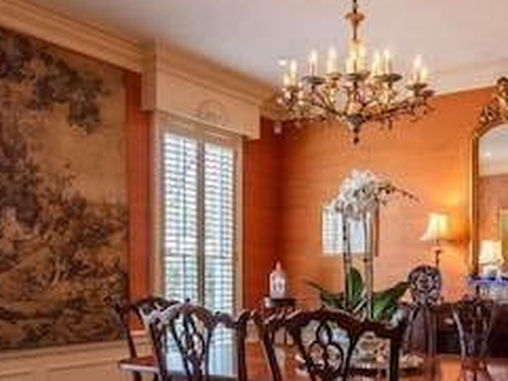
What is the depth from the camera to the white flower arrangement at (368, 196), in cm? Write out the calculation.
Edge pixels: (331, 199), (417, 198)
Physical size across the line of sight: about 35.5 cm
Size in the image = sqrt((417 - 331)^2 + (199 - 198)^2) = 86 px
Focal length: about 640 px
Depth = focal length * physical size / size in the image = 640 * 35.5 / 86 = 264.2 cm
